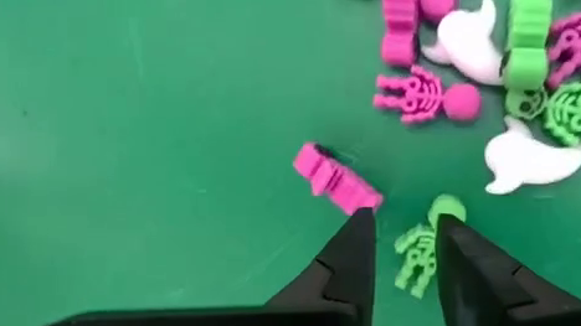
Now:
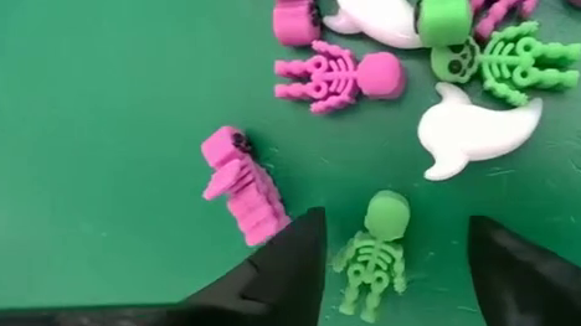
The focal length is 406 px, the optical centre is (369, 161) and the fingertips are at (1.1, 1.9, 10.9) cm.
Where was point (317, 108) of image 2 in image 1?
[406, 119]
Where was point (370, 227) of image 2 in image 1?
[432, 221]
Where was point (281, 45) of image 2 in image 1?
[383, 62]
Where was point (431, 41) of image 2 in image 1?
[512, 84]
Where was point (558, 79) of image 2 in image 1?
out of view
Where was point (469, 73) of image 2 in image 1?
[536, 114]
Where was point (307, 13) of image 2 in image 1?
[411, 41]
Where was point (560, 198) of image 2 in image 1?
out of view
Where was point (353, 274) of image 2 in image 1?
[411, 256]
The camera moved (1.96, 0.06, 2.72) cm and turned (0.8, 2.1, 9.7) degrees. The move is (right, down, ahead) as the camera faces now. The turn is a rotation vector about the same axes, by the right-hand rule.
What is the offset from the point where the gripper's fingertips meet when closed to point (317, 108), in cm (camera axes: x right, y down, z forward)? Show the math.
Same point in image 1: (406, 119)
Lens distortion: small
Without the rotation = (406, 119) rotated by (-0.8, -2.1, -9.7) degrees = (384, 120)
Parallax in x = 384 - 317 = 67 px
Pixels from centre = 384 - 369 = 15 px
Depth = (focal length × move right - pixels from centre × move ahead) / parallax = (406 × 1.96 - 15 × 2.72) / 67 = (795.76 - 40.8) / 67 = 754.96 / 67 = 11.3 cm
Right of the camera = (x - centre x) × depth / focal length = (317 - 369) × 11.3 / 406 = -1.4 cm
Down from the camera = (y - centre y) × depth / focal length = (108 - 161) × 11.3 / 406 = -1.5 cm
From the fingertips = (right, down, depth) - fingertips = (-1.4, -1.5, 11.3) - (1.1, 1.9, 10.9) = (-2.5, -3.4, 0.4) cm
Is that point where the fingertips would close? no
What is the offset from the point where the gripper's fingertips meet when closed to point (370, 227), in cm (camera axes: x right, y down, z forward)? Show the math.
Same point in image 1: (432, 221)
Lens distortion: small
Without the rotation = (432, 221) rotated by (-0.8, -2.1, -9.7) degrees = (427, 216)
Parallax in x = 427 - 370 = 57 px
Pixels from centre = 427 - 369 = 58 px
Depth = (focal length × move right - pixels from centre × move ahead) / parallax = (406 × 1.96 - 58 × 2.72) / 57 = (795.76 - 157.76) / 57 = 638 / 57 = 11.2 cm
Right of the camera = (x - centre x) × depth / focal length = (370 - 369) × 11.2 / 406 = 0.0 cm
Down from the camera = (y - centre y) × depth / focal length = (227 - 161) × 11.2 / 406 = 1.8 cm
From the fingertips = (right, down, depth) - fingertips = (0.0, 1.8, 11.2) - (1.1, 1.9, 10.9) = (-1.1, -0.1, 0.3) cm
Is that point where the fingertips would close? yes
